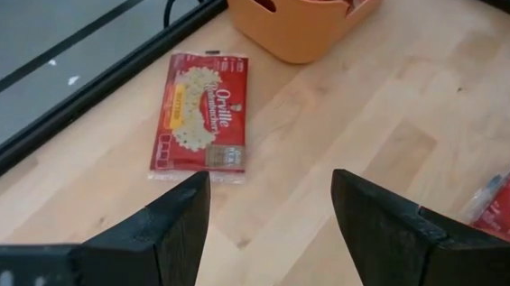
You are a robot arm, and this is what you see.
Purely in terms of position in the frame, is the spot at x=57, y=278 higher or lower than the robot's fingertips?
lower
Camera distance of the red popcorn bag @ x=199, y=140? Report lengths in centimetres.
33.1 centimeters
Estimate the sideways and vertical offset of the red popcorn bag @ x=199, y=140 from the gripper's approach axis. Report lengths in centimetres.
left by 6.4 centimeters, down by 6.4 centimeters
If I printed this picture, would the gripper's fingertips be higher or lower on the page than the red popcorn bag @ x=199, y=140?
lower
